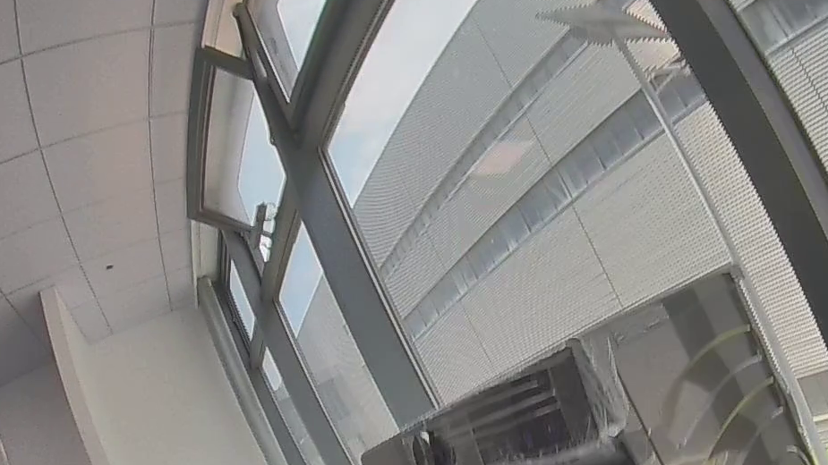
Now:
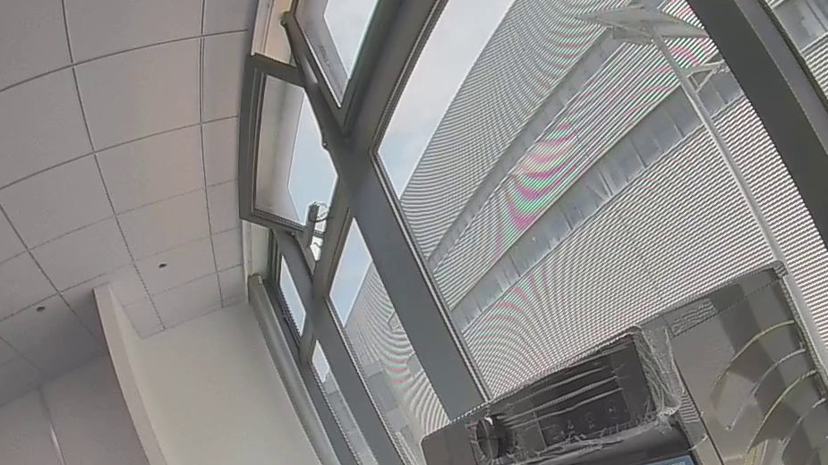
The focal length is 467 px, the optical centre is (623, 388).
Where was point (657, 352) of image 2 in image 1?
[599, 366]
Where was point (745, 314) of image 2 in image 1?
[699, 320]
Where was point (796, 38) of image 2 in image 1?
[759, 41]
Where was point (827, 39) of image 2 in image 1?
[788, 45]
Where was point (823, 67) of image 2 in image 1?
[785, 71]
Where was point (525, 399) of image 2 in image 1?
[462, 414]
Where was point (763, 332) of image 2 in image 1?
[719, 338]
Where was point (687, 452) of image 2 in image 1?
out of view
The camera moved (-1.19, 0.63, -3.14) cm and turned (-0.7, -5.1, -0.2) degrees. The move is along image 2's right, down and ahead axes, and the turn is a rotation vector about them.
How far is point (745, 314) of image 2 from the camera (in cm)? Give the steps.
In image 1: (699, 320)
Lens distortion: small
Corrected for the turn = (699, 320) rotated by (0.7, 5.1, 0.2) degrees = (743, 313)
Shift in x = 743 - 745 = -2 px, too small to triangulate
Depth ~ 52.3 cm
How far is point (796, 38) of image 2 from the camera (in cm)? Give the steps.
In image 1: (759, 41)
Lens distortion: too large to triangulate
Depth ~ 62.6 cm
